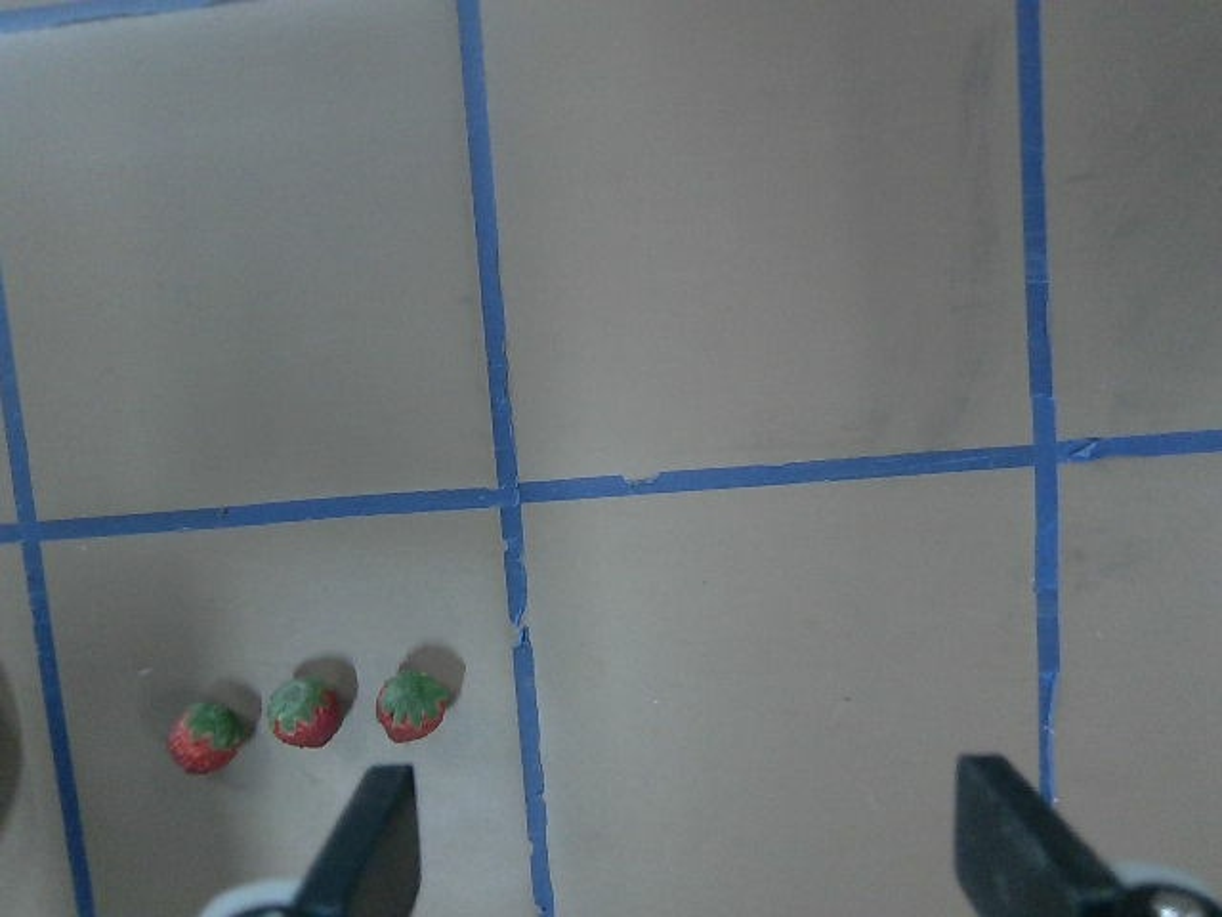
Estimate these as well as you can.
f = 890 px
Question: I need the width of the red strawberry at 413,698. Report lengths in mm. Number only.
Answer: 30

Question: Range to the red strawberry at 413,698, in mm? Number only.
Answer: 401

